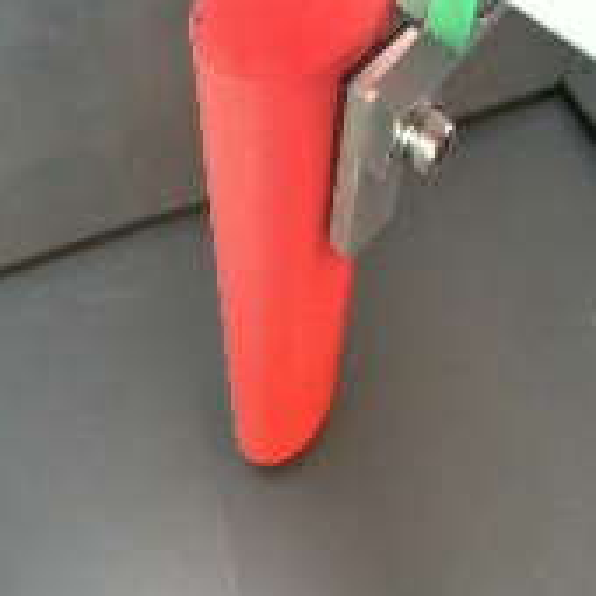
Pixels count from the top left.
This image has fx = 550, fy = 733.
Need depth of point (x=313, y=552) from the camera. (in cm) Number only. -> 23
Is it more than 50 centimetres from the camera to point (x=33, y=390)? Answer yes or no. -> No.
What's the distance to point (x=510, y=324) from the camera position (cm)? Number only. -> 27
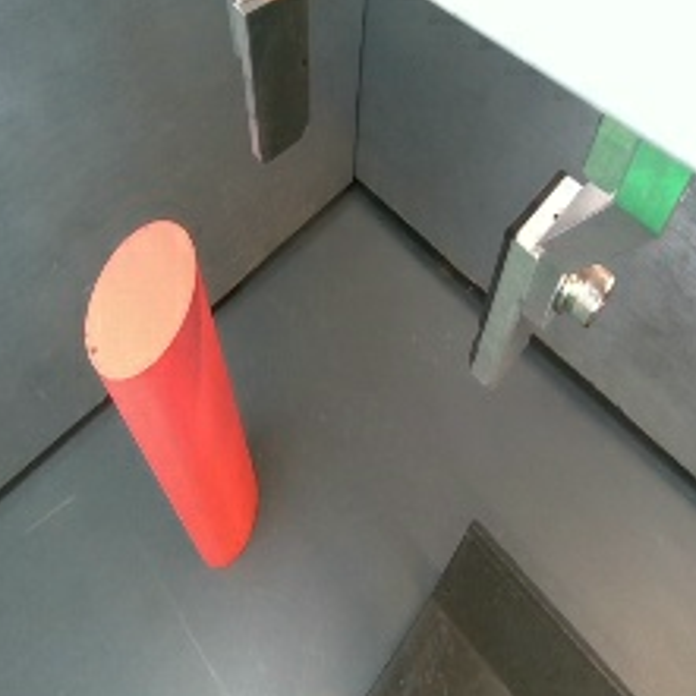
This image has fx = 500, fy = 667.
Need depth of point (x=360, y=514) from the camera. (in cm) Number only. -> 29
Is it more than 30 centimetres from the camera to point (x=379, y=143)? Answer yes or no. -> Yes.
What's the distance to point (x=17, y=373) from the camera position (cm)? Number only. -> 29
